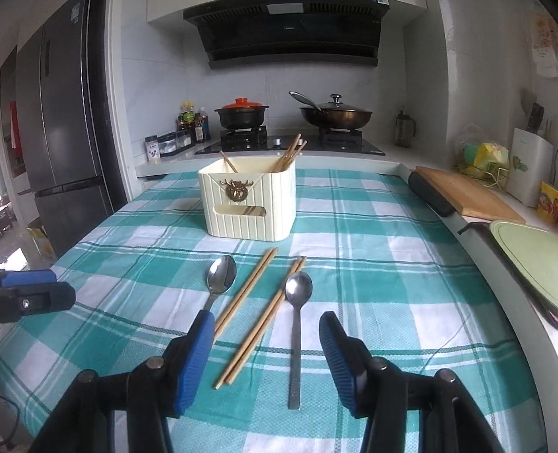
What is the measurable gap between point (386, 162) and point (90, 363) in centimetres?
91.6

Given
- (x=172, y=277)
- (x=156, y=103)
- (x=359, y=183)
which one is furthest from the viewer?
(x=156, y=103)

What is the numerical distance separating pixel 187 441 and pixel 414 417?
0.212 m

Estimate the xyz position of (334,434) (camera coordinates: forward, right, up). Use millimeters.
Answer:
(150, 52, -177)

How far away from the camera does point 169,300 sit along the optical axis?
30.7 cm

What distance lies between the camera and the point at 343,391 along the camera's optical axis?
72 millimetres

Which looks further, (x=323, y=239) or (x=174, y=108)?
(x=174, y=108)

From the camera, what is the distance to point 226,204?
0.419m

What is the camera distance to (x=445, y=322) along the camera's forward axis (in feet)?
0.815

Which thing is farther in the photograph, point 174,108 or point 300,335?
point 174,108

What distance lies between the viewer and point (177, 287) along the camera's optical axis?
0.332m

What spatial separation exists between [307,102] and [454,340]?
826 mm

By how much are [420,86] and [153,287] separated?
1.311 metres

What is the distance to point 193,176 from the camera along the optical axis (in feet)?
2.723

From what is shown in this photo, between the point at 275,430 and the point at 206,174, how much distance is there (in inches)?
14.92

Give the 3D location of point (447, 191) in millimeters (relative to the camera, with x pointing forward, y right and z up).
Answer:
(453, 378, 87)

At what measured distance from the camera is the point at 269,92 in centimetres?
122.7

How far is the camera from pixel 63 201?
964mm

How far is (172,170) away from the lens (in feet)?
2.899

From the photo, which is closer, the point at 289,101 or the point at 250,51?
the point at 250,51

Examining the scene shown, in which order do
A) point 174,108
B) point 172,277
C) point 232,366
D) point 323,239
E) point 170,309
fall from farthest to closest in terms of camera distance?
point 174,108 → point 323,239 → point 172,277 → point 170,309 → point 232,366

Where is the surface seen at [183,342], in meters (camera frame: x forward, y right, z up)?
(0.084, -0.038, -0.046)
